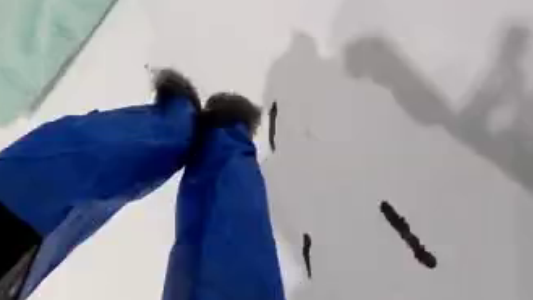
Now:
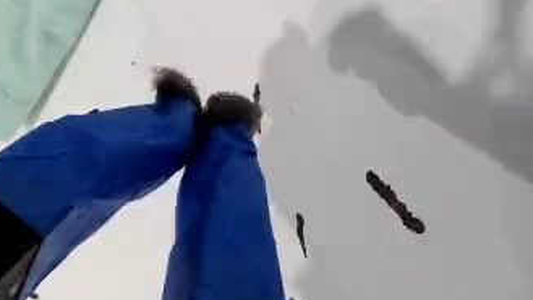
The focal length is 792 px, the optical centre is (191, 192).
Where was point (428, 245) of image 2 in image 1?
[437, 279]
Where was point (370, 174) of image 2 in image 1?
[384, 205]
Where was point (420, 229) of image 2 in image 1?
[432, 263]
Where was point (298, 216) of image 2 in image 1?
[306, 236]
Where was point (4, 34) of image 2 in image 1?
[13, 22]
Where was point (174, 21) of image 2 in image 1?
[193, 30]
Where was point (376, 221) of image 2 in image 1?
[386, 251]
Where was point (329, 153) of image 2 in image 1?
[344, 179]
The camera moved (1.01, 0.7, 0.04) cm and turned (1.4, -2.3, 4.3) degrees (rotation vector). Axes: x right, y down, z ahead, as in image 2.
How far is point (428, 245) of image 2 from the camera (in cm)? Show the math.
In image 1: (437, 279)
Lens distortion: small
Corrected for the turn = (437, 279) rotated by (-1.4, 2.3, -4.3) degrees = (480, 280)
Shift in x = 480 - 428 = 52 px
Pixels from centre = 480 - 191 = 289 px
Depth = (focal length * move right - pixels from centre * move ahead) / shift = (792 * 1.01 - 289 * 0.04) / 52 = (799.92 - 11.56) / 52 = 788.36 / 52 = 15.2 cm
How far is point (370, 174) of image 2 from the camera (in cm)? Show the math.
In image 1: (384, 205)
Lens distortion: small
Corrected for the turn = (384, 205) rotated by (-1.4, 2.3, -4.3) degrees = (419, 209)
Shift in x = 419 - 370 = 49 px
Pixels from centre = 419 - 191 = 228 px
Depth = (focal length * move right - pixels from centre * move ahead) / shift = (792 * 1.01 - 228 * 0.04) / 49 = (799.92 - 9.12) / 49 = 790.8 / 49 = 16.1 cm
